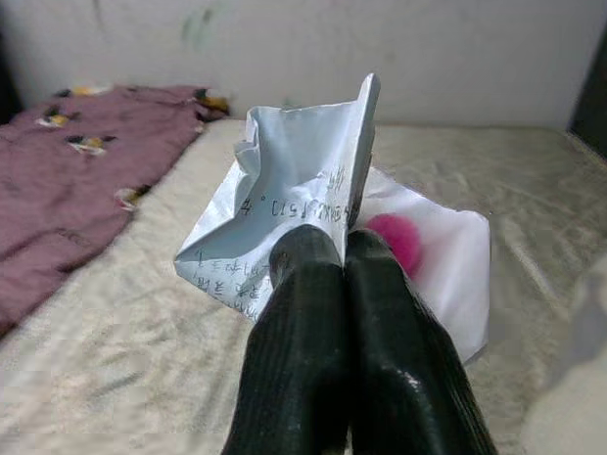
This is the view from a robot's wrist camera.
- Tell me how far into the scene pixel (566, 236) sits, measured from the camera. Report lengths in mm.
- roughly 755 mm
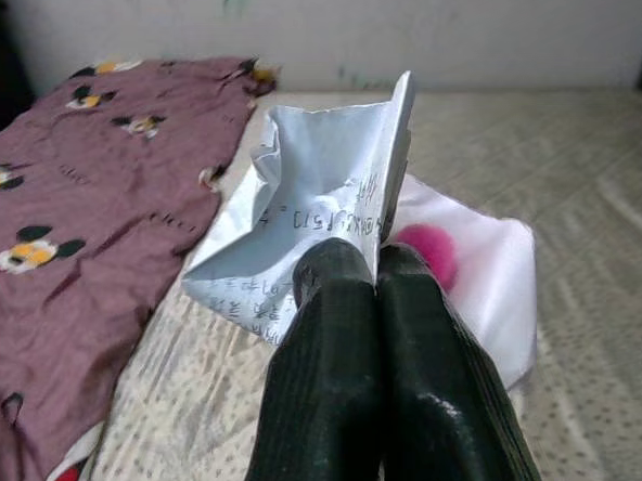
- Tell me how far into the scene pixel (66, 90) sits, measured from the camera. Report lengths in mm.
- roughly 1245 mm
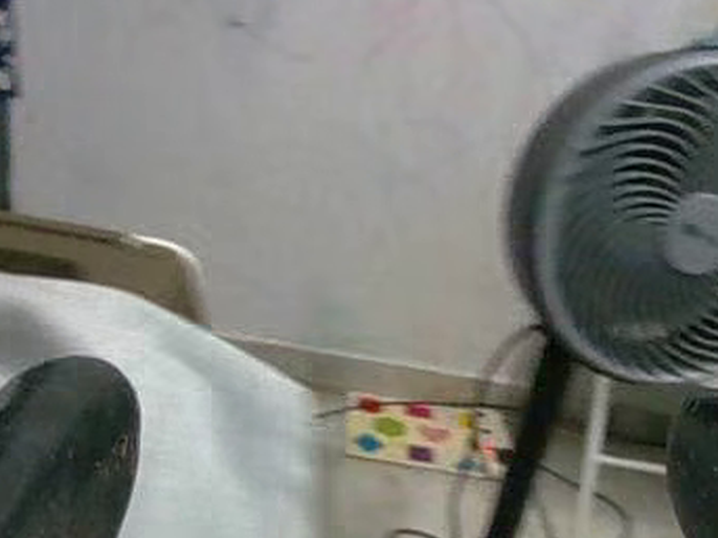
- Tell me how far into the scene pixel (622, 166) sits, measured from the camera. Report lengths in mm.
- roughly 639 mm
